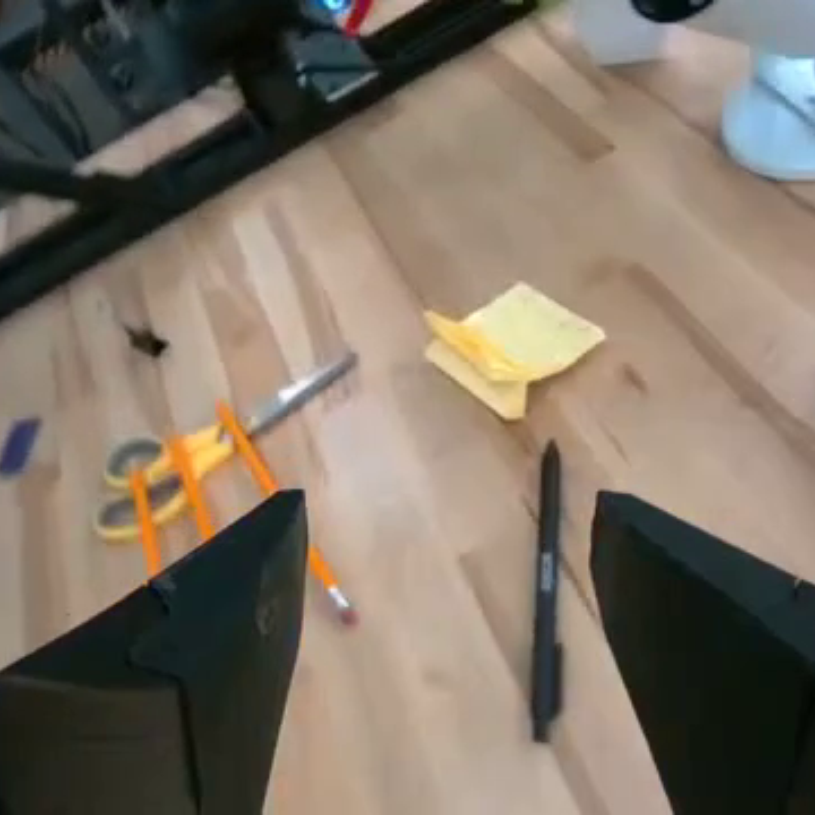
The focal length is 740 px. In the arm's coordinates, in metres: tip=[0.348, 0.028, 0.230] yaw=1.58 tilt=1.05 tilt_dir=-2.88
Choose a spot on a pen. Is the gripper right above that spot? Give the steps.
Pen: at (544, 592)
Where the gripper would land: (671, 784)
Gap right in the picture ≈ -0.038 m
Gap up in the picture ≈ 0.081 m
Picture right, in the arm's axes = (cos(yaw), sin(yaw)) = (cos(1.58), sin(1.58)) = (-0.009, 1.000)
Picture up, in the arm's axes = (-sin(yaw), cos(yaw)) = (-1.000, -0.009)
Move = gap right × picture right + gap up × picture up = -0.038 × (-0.009, 1.000) + 0.081 × (-1.000, -0.009) = (-0.081, -0.039) m
New position = tip + move = (0.348, 0.028) + (-0.081, -0.039) = (0.267, -0.011) m
Length of the move = √((-0.081)² + (-0.039)²) = 0.090 m
Lined up (within 0.02 m)? 0.090 ≥ 0.02, so no
